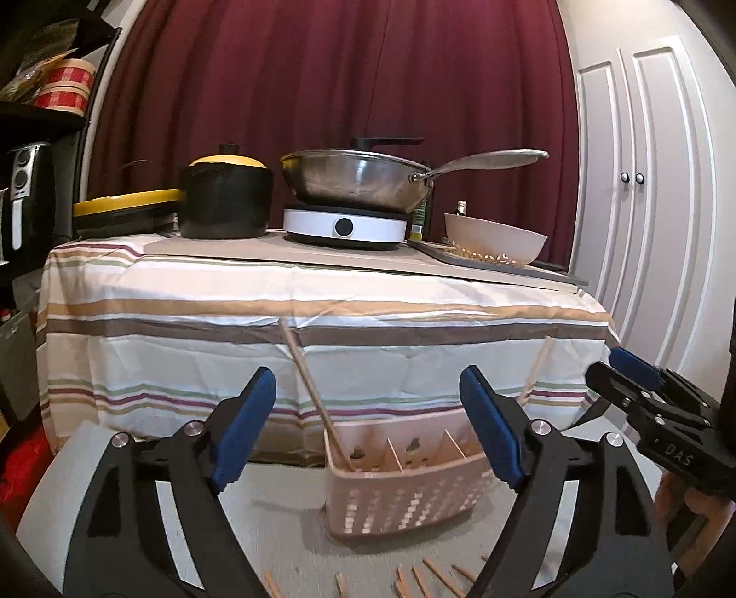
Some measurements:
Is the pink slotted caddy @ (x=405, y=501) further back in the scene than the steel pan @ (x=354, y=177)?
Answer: no
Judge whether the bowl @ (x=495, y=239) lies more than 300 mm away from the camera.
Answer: yes
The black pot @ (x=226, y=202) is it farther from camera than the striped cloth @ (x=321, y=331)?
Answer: yes
